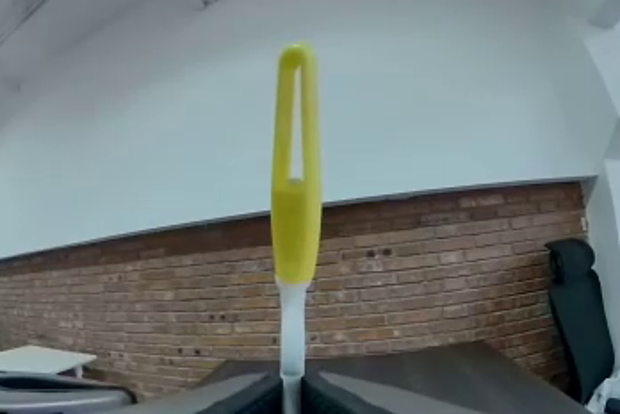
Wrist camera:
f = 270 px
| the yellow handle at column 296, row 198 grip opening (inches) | 0.7 |
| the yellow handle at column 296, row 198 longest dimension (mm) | 91 |
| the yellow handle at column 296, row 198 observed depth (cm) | 10.0 |
